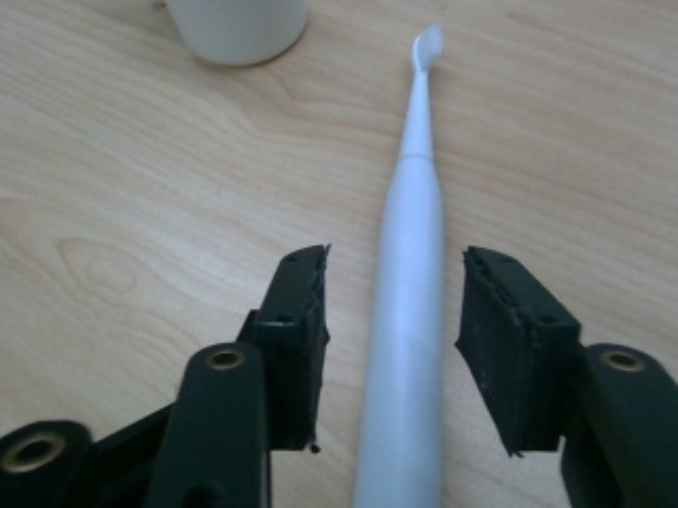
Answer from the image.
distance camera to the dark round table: dark round table not found
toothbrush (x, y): (x=405, y=263)
